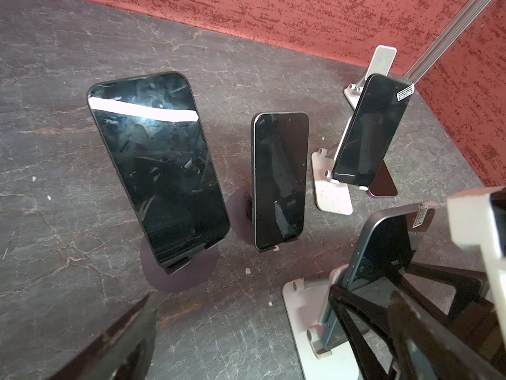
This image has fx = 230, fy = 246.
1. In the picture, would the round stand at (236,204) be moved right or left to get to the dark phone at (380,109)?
right
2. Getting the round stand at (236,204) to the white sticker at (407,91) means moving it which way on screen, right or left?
right
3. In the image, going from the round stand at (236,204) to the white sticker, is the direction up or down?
up
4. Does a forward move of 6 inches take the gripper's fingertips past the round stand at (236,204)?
nope
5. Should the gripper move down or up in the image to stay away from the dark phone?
down
